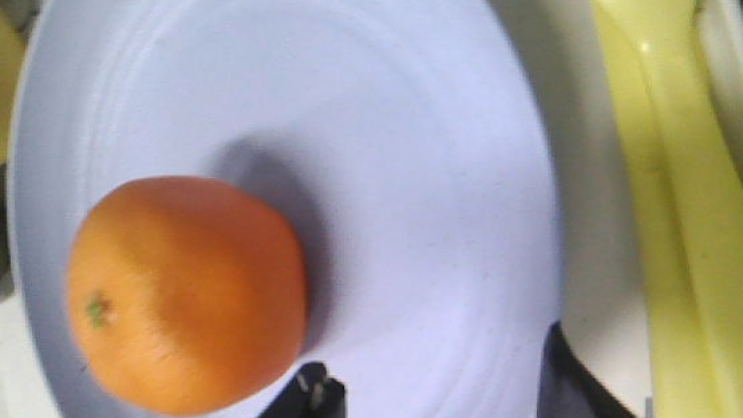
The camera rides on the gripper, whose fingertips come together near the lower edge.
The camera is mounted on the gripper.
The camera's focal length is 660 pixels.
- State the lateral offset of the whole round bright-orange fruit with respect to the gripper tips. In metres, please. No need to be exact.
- 0.07 meters left
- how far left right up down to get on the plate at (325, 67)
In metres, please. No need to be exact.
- 0.04 meters left; 0.04 meters up
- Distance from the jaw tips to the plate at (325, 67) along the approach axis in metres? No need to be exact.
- about 0.12 meters
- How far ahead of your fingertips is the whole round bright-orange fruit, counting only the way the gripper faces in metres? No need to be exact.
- about 0.06 meters
